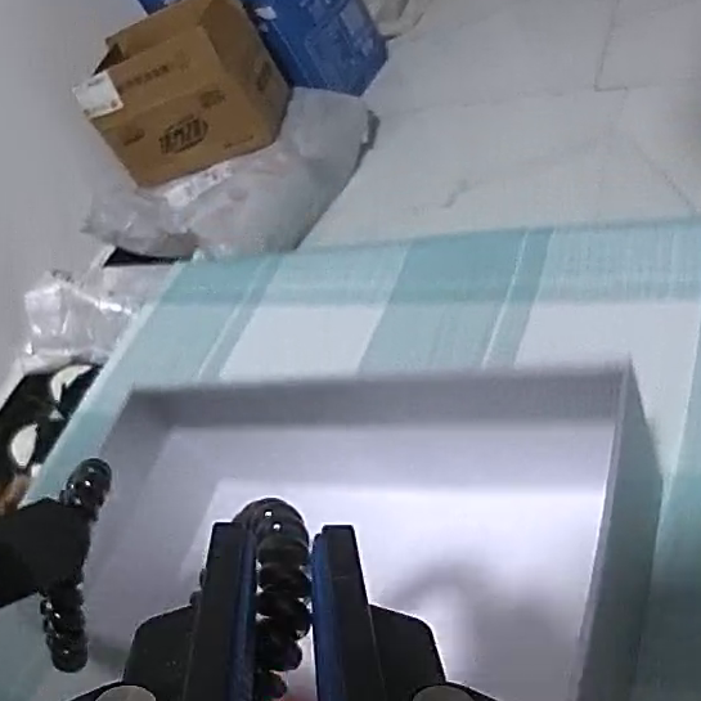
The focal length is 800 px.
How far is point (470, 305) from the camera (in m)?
0.328
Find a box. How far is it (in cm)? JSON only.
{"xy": [188, 91], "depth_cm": 114.1}
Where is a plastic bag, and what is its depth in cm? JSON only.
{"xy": [260, 202], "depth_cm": 113.9}
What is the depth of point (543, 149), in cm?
107.7
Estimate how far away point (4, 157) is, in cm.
117.8
